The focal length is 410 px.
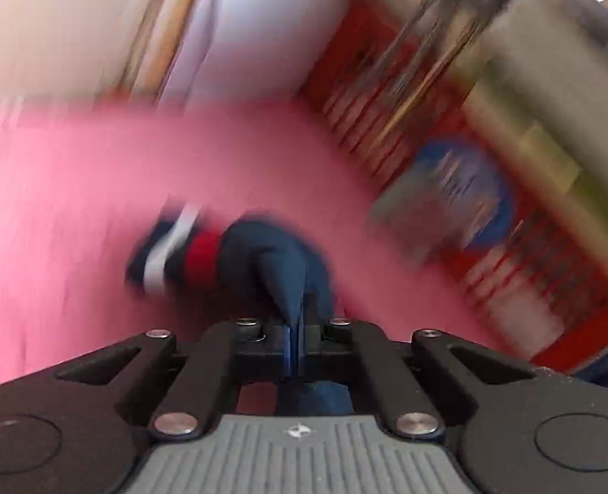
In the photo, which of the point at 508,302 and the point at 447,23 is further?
the point at 508,302

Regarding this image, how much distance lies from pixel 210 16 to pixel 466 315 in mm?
298

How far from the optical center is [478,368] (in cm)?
8.2

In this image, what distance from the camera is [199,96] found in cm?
28.8

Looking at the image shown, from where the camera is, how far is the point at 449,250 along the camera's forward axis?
1.073 ft

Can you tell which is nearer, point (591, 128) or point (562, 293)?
point (591, 128)

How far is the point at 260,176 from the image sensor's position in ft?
0.95

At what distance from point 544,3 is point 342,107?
0.643 ft

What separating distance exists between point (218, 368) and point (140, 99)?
24.3cm

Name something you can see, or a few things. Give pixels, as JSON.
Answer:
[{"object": "striped cuff", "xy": [184, 253]}]

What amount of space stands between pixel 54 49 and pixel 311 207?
20.6 cm

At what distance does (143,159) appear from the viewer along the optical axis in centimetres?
24.0

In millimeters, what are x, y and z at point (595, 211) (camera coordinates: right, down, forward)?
(170, -16, 195)

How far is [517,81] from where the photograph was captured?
0.23 metres

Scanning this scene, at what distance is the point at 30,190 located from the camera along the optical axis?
18.2 centimetres

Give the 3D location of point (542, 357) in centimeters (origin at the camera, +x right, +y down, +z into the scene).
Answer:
(19.9, 9.7, 29.4)

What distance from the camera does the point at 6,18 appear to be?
14.7 cm

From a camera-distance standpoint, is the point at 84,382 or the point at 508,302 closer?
the point at 84,382
